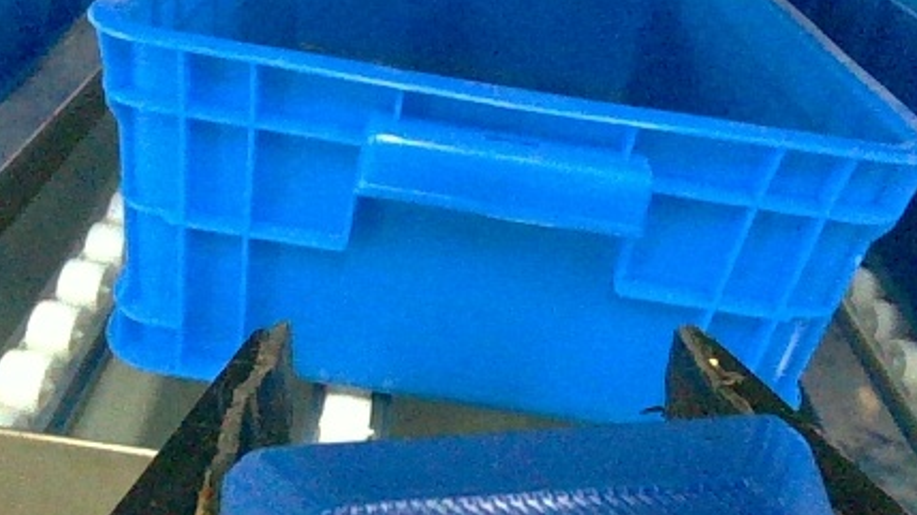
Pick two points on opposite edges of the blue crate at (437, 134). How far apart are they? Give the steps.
Actual size ≈ 29.4 cm
Opposite edges: (109, 100), (916, 185)
Apparent size = √((916 - 109)² + (185 - 100)²) = 811 px
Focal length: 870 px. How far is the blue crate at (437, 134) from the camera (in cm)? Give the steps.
Distance from the camera = focal length · actual size / apparent size = 870 · 29.4 / 811 = 31.5 cm
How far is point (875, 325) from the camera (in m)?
0.516
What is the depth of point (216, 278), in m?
0.351
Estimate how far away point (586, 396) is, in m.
0.371
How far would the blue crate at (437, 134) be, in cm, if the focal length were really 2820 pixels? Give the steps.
Distance from the camera = focal length · actual size / apparent size = 2820 · 29.4 / 811 = 102.2 cm
